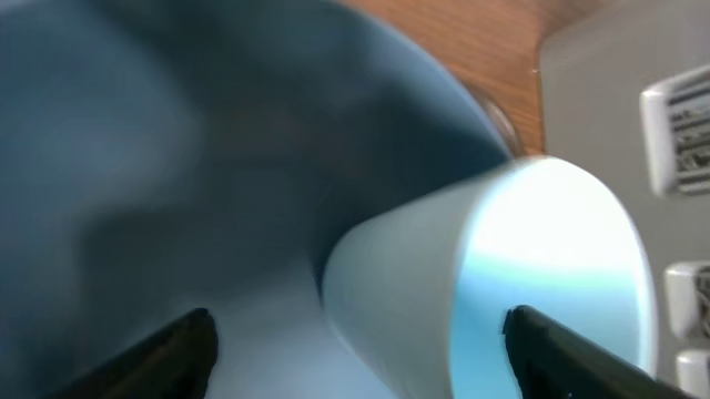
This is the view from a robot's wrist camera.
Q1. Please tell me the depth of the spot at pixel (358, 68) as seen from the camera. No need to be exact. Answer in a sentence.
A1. The spot at pixel (358, 68) sits 137mm from the camera.

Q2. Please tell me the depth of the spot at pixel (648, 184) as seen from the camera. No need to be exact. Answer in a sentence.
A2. The spot at pixel (648, 184) sits 192mm from the camera.

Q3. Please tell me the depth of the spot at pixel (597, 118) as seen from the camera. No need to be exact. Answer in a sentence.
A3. The spot at pixel (597, 118) sits 220mm from the camera.

